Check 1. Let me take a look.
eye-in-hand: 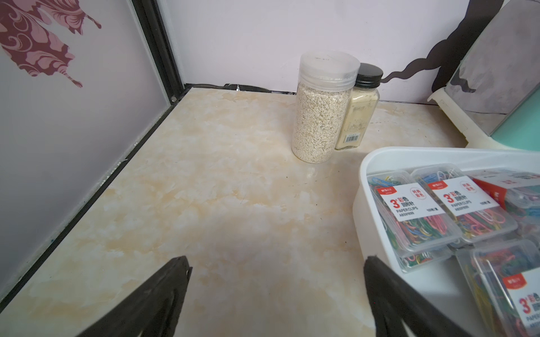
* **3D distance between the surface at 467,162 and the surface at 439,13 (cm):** 29.2
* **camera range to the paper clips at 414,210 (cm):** 15.9
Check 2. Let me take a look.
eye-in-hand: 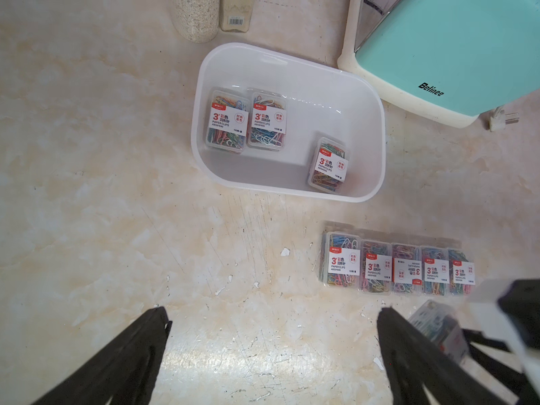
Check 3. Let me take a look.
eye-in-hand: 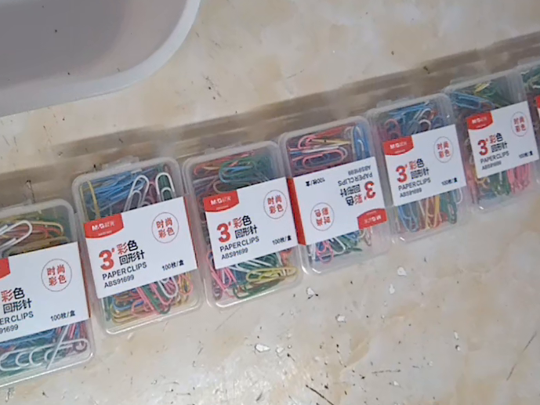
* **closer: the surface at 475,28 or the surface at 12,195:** surface at 12,195
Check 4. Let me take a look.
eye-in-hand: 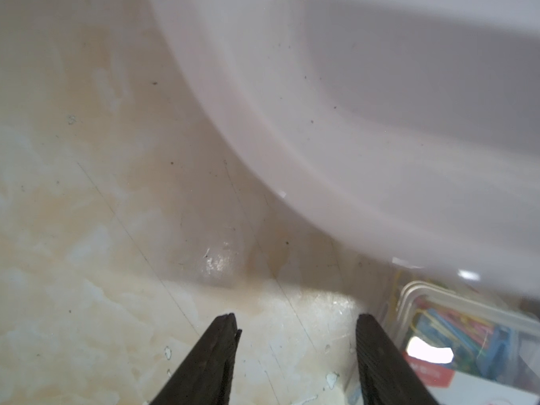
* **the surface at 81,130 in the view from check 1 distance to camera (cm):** 26.2
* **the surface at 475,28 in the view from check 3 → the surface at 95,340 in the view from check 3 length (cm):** 28.2
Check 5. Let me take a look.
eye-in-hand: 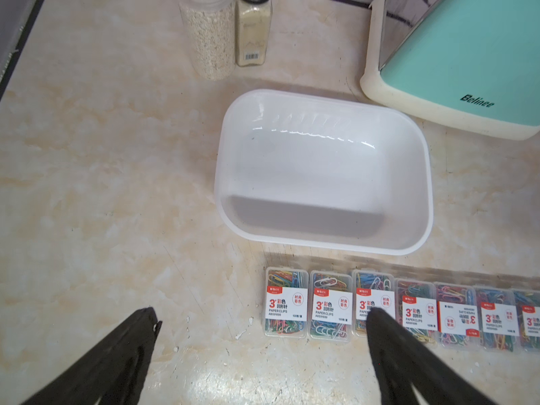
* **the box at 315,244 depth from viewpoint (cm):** 26.8
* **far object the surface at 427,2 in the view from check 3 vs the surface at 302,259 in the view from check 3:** surface at 427,2 in the view from check 3
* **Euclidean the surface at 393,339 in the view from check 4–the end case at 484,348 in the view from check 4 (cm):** 2.8
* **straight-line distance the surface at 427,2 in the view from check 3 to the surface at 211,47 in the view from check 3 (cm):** 14.1
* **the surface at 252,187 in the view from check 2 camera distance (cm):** 24.5
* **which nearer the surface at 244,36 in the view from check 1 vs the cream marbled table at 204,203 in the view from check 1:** cream marbled table at 204,203 in the view from check 1
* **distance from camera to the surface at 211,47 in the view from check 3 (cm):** 27.0
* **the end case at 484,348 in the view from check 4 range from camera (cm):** 8.4
